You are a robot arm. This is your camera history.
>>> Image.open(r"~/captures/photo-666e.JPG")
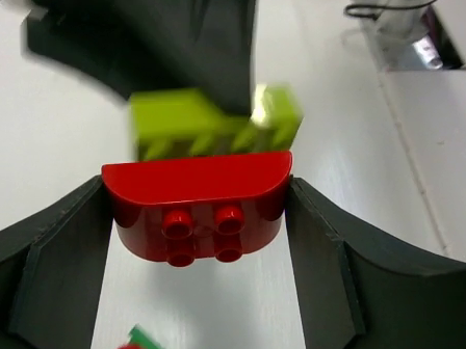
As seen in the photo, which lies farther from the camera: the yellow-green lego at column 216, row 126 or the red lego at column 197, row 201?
The more distant is the yellow-green lego.
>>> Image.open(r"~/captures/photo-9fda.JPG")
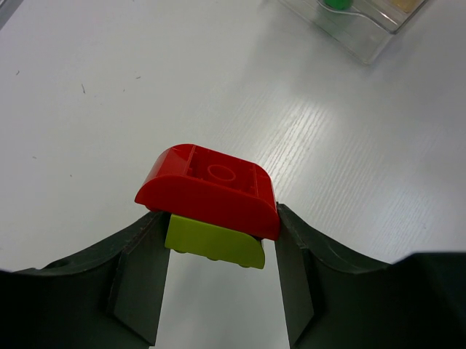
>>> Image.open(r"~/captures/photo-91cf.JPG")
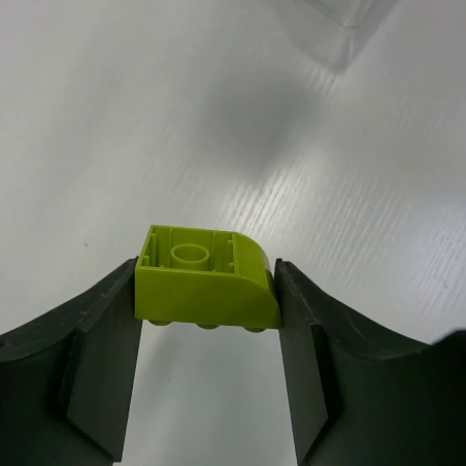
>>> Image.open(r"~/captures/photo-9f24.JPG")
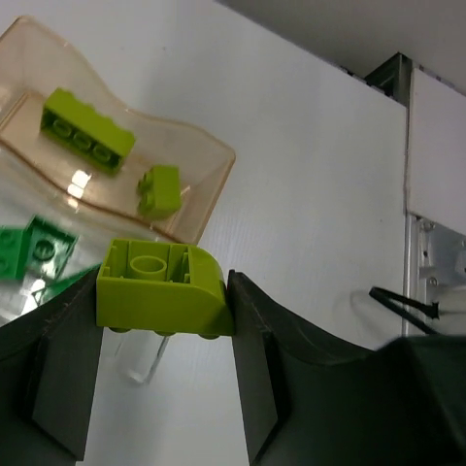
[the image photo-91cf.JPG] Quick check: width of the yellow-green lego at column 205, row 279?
Approximately 4.4cm.
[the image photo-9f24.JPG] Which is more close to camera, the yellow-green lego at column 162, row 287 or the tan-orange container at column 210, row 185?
The yellow-green lego is closest.
